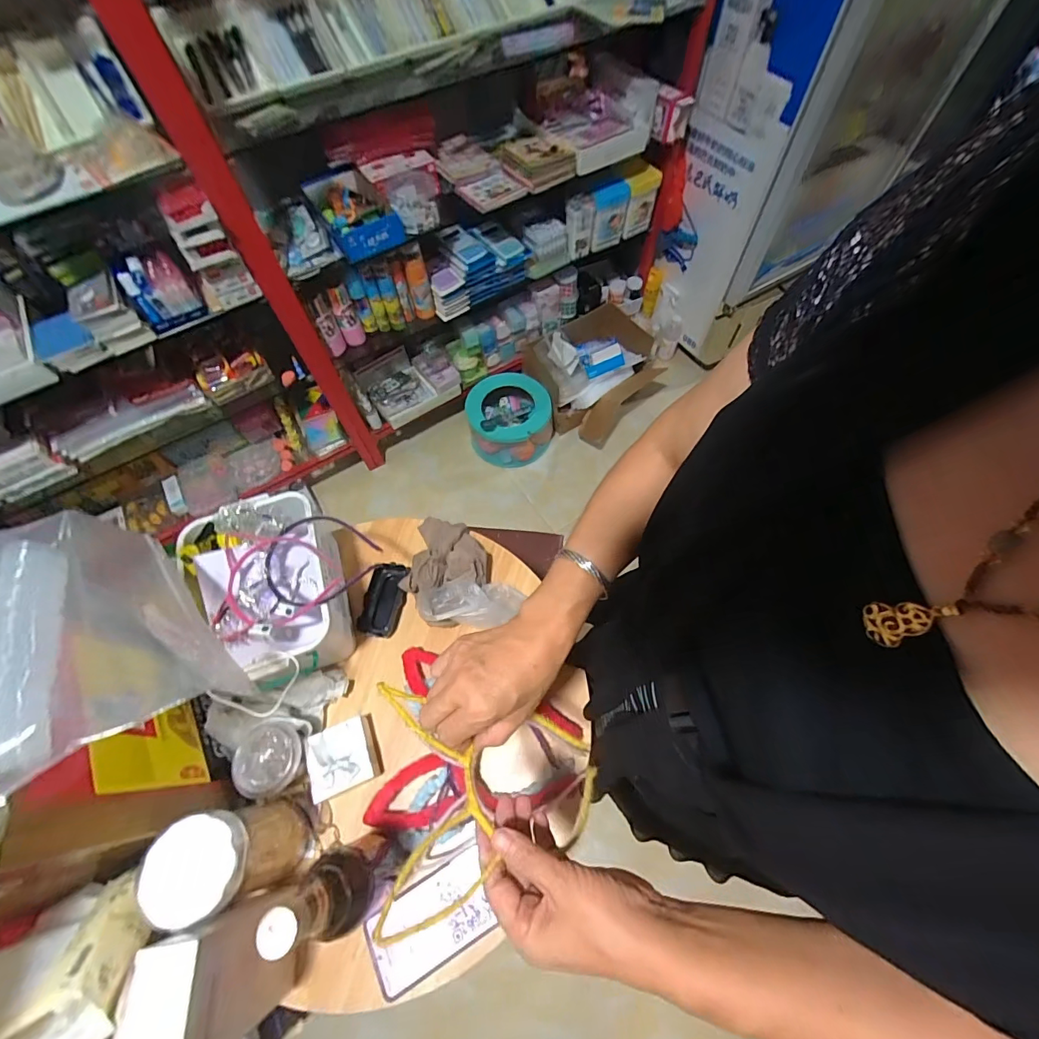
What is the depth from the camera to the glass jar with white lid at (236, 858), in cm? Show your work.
Opposite edges: (136, 903), (308, 814)
Real size across the view ≈ 20.4 cm
Size in pixels = √((308 - 136)² + (903 - 814)²) = 194 px
Focal length ≈ 440 px
Depth = focal length × real size / size in pixels = 440 × 20.4 / 194 = 46.3 cm
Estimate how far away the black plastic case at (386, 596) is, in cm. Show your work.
Opposite edges: (395, 563), (372, 636)
Real size across the view ≈ 11.6 cm
Size in pixels = √((395 - 372)² + (636 - 563)²) = 77 px
Depth = focal length × real size / size in pixels = 440 × 11.6 / 77 = 66.3 cm
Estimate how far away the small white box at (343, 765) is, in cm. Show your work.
Opposite edges: (307, 772), (375, 745)
Real size across the view ≈ 9.3 cm
Size in pixels = √((375 - 307)² + (772 - 745)²) = 73 px
Depth = focal length × real size / size in pixels = 440 × 9.3 / 73 = 56.1 cm
